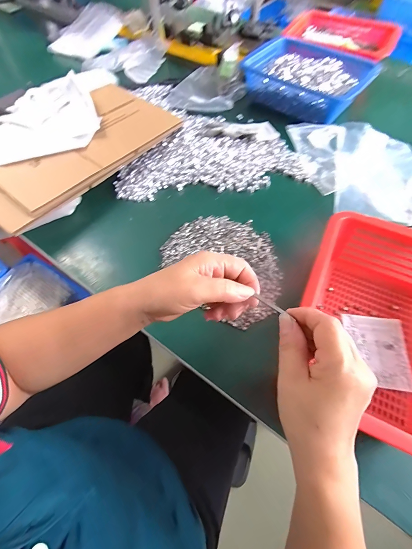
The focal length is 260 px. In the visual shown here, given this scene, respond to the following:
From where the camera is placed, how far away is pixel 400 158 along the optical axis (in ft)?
1.988

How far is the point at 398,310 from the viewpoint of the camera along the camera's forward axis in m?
0.441

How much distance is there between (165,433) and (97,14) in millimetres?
1362

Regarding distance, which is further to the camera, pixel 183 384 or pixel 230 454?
pixel 183 384

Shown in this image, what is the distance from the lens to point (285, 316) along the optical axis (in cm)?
24.8

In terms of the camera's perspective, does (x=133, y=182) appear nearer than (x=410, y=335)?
No

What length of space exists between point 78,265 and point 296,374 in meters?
0.433

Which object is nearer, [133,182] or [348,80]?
[133,182]

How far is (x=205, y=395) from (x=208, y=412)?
35 mm

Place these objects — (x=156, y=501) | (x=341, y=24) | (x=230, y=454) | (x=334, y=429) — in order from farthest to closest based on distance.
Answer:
1. (x=341, y=24)
2. (x=230, y=454)
3. (x=156, y=501)
4. (x=334, y=429)

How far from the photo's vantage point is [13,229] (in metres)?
0.470

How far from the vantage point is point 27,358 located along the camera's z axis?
29.4cm

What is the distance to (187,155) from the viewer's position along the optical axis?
0.621 meters

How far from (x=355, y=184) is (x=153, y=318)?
53.9 cm

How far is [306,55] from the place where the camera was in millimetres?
757

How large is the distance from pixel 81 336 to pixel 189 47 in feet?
3.379

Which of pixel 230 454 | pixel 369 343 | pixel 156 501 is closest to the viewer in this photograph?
pixel 156 501

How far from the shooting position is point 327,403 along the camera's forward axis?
0.191 meters

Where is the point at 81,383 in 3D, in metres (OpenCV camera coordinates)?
(-0.335, 0.293, 0.714)

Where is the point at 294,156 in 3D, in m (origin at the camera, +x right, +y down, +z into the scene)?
(0.212, -0.283, 0.635)

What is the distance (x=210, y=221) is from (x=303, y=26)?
32.30 inches

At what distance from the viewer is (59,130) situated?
0.602m

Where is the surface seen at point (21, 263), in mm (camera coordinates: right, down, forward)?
(-623, -36, 895)
